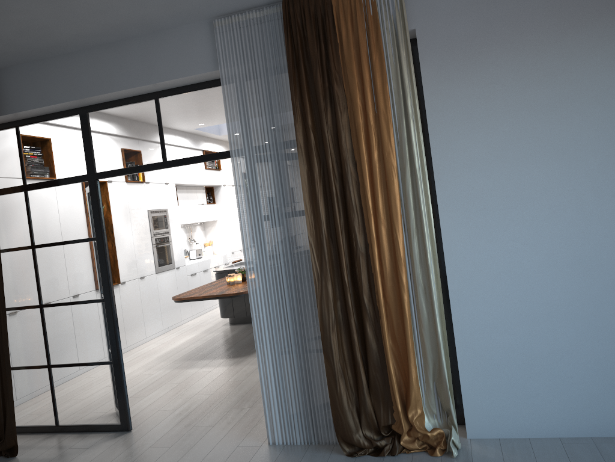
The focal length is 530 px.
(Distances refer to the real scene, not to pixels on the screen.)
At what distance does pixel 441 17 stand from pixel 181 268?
6.82 metres

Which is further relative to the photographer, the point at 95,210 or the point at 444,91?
the point at 95,210

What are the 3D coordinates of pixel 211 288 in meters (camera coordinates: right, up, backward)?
(-1.24, -0.92, -6.85)

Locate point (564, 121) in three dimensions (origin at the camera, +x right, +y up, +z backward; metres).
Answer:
(1.57, 0.58, -3.27)

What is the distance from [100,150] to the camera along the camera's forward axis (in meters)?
4.37

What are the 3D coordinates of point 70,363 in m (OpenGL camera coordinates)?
(-2.02, -1.24, -4.53)

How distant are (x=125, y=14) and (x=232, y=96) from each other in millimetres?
872

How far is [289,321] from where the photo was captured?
146 inches

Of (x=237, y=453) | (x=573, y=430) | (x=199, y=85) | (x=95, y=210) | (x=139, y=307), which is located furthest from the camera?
(x=139, y=307)

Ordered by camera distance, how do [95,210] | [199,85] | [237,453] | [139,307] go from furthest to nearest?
1. [139,307]
2. [95,210]
3. [199,85]
4. [237,453]

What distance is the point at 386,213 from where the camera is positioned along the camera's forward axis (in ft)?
11.4

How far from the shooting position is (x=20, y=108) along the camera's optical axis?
429cm

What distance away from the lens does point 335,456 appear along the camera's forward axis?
3.48 meters

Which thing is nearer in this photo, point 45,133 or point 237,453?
point 237,453

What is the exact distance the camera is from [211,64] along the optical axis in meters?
3.84

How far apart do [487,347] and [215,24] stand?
9.44 feet

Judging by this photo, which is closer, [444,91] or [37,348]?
[444,91]

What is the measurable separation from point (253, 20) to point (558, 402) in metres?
3.22

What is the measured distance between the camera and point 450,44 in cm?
342

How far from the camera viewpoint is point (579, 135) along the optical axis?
325 cm

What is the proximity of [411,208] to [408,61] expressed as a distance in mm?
951

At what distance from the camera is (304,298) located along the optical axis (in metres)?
3.71

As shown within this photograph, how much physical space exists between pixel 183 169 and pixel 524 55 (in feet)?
24.0
